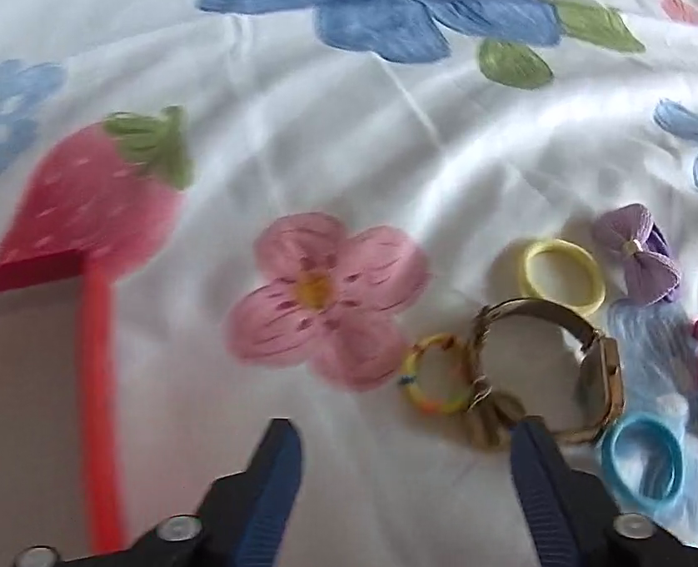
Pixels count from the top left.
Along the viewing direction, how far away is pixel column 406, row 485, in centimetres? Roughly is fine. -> 16 centimetres
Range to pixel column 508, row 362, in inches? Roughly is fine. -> 7 inches
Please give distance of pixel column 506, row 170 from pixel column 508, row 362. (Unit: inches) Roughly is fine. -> 4 inches
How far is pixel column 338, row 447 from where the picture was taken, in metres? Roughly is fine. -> 0.17 metres
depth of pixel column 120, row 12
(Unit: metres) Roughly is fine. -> 0.30 metres
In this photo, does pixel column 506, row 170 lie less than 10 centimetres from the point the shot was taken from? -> no
